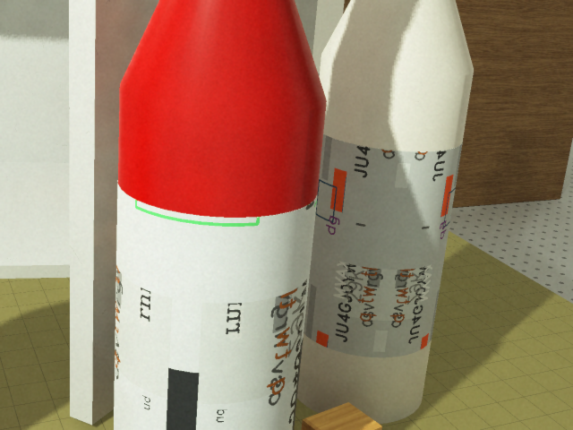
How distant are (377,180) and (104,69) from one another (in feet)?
0.45

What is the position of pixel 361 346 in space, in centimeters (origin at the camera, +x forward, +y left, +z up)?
(42.5, -3.8, -6.7)

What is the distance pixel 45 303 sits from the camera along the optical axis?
543mm

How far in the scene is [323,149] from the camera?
41.1 centimetres

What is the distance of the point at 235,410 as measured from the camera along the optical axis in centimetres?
31.0

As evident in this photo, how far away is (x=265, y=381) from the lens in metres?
0.31

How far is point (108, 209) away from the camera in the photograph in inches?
15.24

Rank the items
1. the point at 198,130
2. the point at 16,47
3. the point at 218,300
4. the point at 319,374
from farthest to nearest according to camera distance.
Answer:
the point at 16,47 > the point at 319,374 > the point at 218,300 > the point at 198,130

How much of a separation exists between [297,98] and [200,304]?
8.0 cm

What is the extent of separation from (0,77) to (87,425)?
452 millimetres

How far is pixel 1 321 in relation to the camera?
51.5 centimetres

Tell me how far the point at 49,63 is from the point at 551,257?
2.20m

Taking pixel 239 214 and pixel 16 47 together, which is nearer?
pixel 239 214

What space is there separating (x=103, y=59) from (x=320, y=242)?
14.1 centimetres

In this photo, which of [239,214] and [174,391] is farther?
[174,391]

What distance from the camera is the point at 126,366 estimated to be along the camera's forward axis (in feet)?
1.04

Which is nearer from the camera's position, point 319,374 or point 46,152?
point 319,374

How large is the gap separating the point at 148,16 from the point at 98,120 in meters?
0.06

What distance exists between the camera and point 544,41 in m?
3.00

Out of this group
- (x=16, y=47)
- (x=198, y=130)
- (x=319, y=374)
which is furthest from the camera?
(x=16, y=47)

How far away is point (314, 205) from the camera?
312mm

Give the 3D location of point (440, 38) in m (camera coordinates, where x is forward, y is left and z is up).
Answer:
(0.385, -0.072, 0.082)

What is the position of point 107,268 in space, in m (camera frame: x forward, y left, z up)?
(0.397, 0.085, -0.025)
